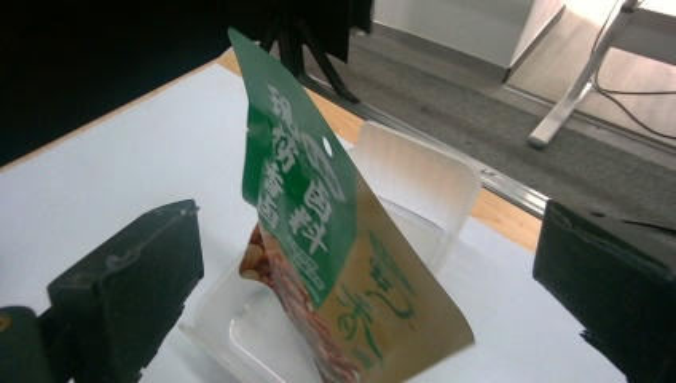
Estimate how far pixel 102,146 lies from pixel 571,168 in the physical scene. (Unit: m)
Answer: About 1.42 metres.
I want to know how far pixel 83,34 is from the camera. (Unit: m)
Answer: About 0.92 metres.
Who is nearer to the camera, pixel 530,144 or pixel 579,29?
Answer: Pixel 530,144.
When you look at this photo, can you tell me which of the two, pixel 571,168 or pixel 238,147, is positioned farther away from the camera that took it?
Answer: Pixel 571,168.
